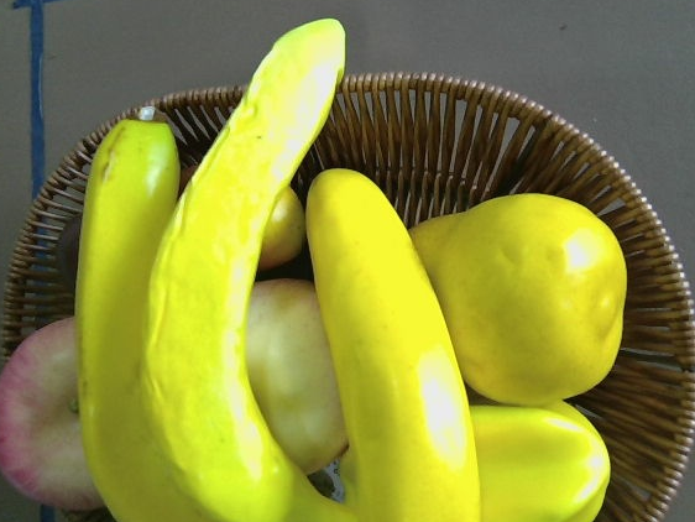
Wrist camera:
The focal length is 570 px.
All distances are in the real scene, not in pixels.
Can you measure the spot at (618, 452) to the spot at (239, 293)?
The spot at (618, 452) and the spot at (239, 293) sit about 16.1cm from each other.

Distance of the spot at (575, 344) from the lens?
The depth of the spot at (575, 344) is 18.8cm.

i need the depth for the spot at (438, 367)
The spot at (438, 367) is at a depth of 18.2cm.

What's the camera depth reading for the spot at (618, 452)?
In this image, the depth of the spot at (618, 452) is roughly 22.5cm.

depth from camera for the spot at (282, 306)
In camera coordinates, the spot at (282, 306) has a depth of 22.3cm.

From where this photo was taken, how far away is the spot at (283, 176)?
Looking through the camera, the spot at (283, 176) is about 20.1cm away.

